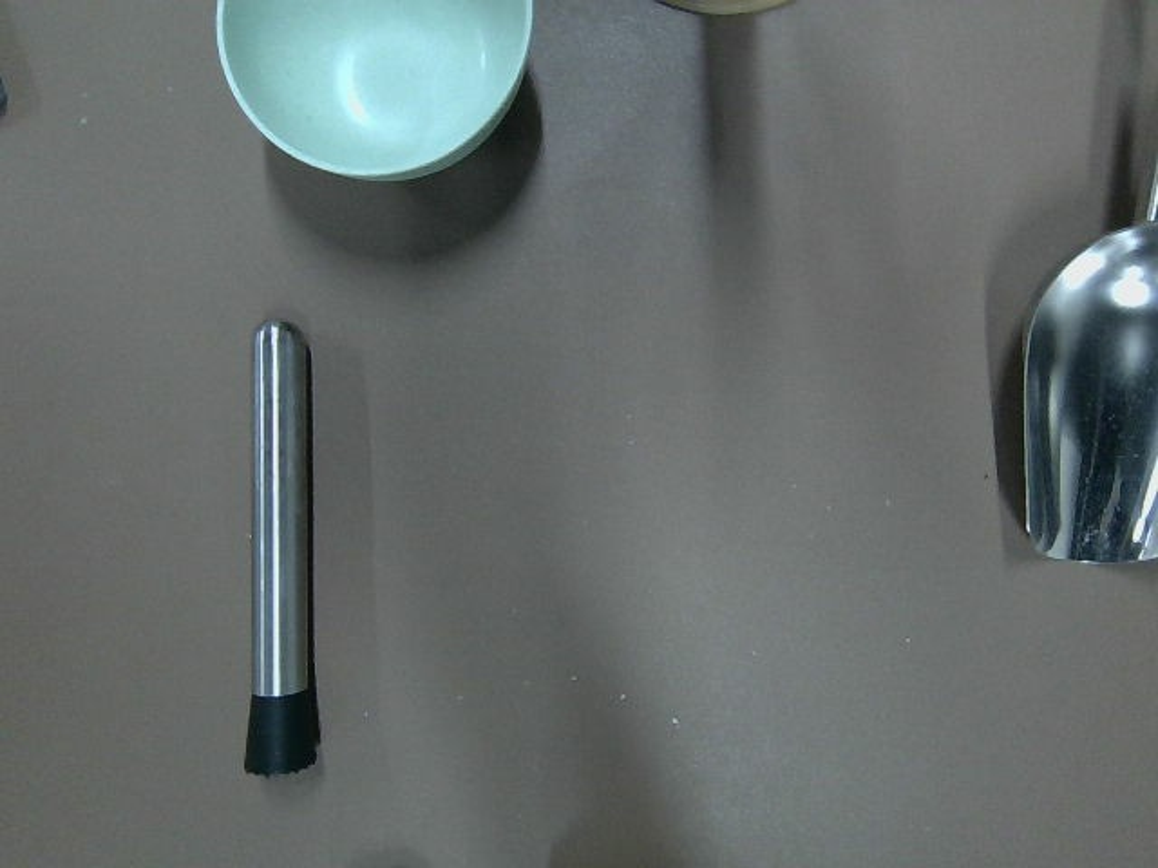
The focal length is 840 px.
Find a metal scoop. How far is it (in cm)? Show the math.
Location: (1091, 339)
Edges: (1091, 246), (1091, 561)
Span in the image = 561 - 246 = 315 px
True span ≈ 13.6 cm
Distance from the camera = focal length * true span / span in the image = 840 * 13.6 / 315 = 36.3 cm
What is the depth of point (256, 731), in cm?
37.9
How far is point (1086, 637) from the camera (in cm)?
37.9
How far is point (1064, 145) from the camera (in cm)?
38.2
